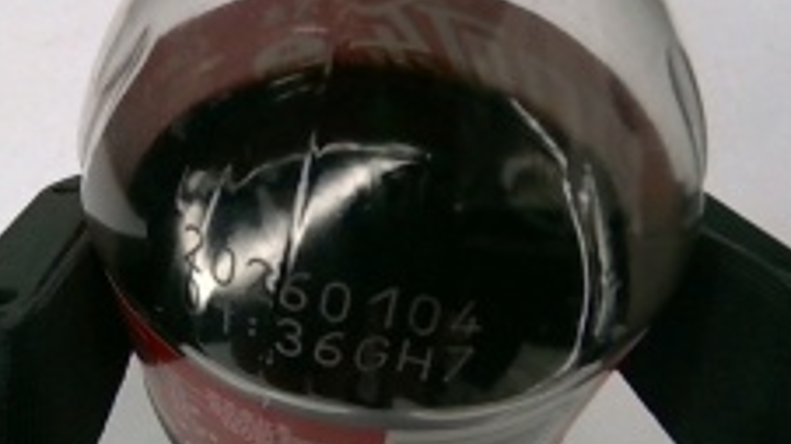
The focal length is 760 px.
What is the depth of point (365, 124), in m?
0.067
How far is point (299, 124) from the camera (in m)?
0.068
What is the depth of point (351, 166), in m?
0.067
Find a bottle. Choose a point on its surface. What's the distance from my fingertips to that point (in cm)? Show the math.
Where the fingertips would meet: at (380, 257), depth ~ 11.2 cm
Bottle: at (390, 141), depth ~ 6.7 cm
Forward = object depth - fingertip depth = 6.7 - 11.2 = -4.5 cm
Right of the fingertips ~ -0.4 cm
Down from the fingertips ~ -1.3 cm
Total distance = sqrt(forward**2 + right**2 + down**2) = sqrt((-4.5)**2 + (-0.4)**2 + (-1.3)**2) = 4.7 cm
